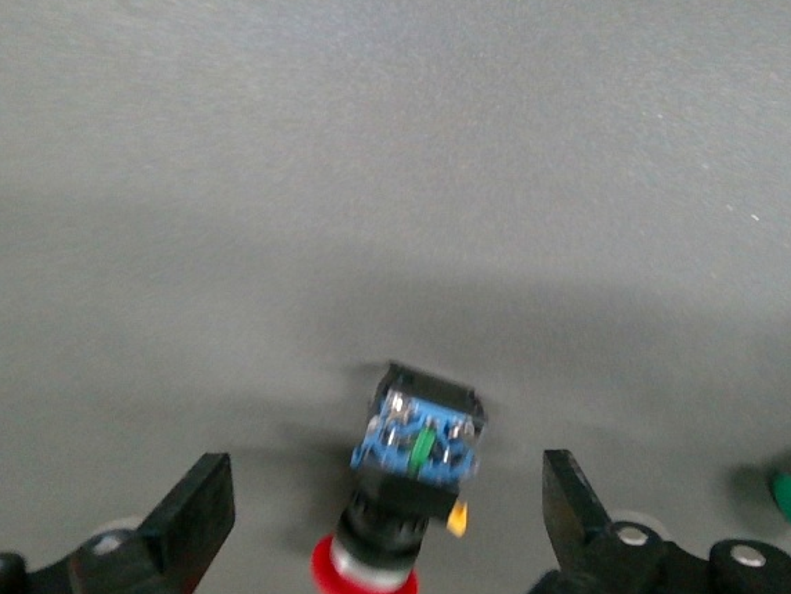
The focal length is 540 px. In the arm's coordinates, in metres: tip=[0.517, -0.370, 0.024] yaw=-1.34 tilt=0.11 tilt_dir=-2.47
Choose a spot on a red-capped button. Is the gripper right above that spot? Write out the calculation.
Red-capped button: pixel (401, 481)
Where the gripper would land: (389, 484)
Error right in the picture ≈ 0.003 m
Error up in the picture ≈ 0.000 m
Picture right, in the arm's axes = (cos(yaw), sin(yaw)) = (cos(-1.34), sin(-1.34)) = (0.229, -0.973)
Picture up, in the arm's axes = (-sin(yaw), cos(yaw)) = (0.973, 0.229)
Move = error right × picture right + error up × picture up = 0.003 × (0.229, -0.973) + 0.000 × (0.973, 0.229) = (0.001, -0.003) m
Goal = tip + move = (0.517, -0.370) + (0.001, -0.003) = (0.518, -0.373) m
Distance to move = √(0.001² + (-0.003)²) = 0.003 m
Lined up (within 0.02 m)? 0.003 < 0.02, so yes
